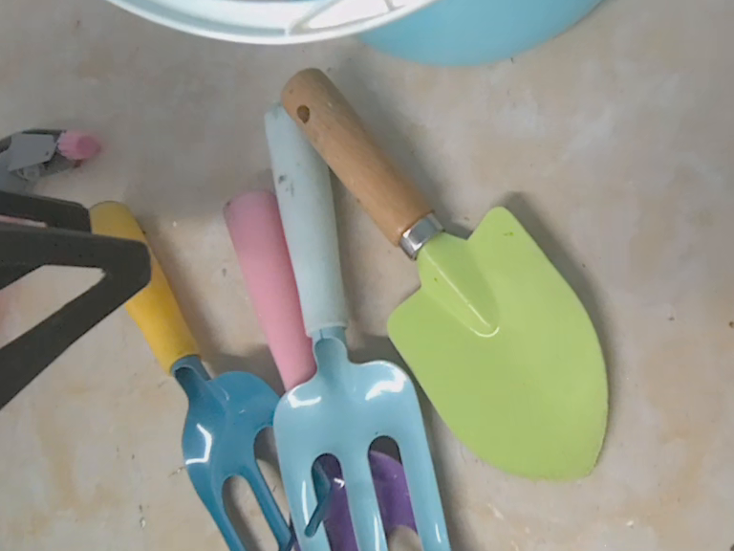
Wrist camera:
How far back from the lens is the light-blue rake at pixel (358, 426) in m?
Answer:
~0.269 metres.
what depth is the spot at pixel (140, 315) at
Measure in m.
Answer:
~0.343 metres.
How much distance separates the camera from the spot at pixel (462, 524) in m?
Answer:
~0.254 metres.
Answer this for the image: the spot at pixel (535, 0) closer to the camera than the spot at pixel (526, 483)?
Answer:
Yes.
